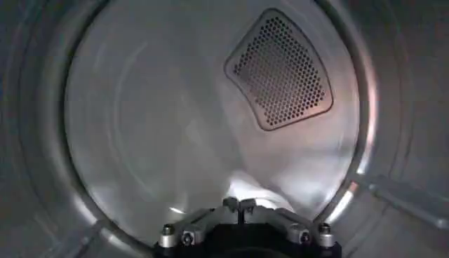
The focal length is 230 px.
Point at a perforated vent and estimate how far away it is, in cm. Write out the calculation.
Location: (281, 71)
Edges: (249, 30), (307, 117)
Apparent size = sqrt((307 - 249)**2 + (117 - 30)**2) = 105 px
Physical size ~ 20.0 cm
Distance from the camera = focal length * physical size / apparent size = 230 * 20.0 / 105 = 43.8 cm
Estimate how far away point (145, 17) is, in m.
0.425
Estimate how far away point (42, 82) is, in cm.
41.4
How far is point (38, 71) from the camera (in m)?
0.401
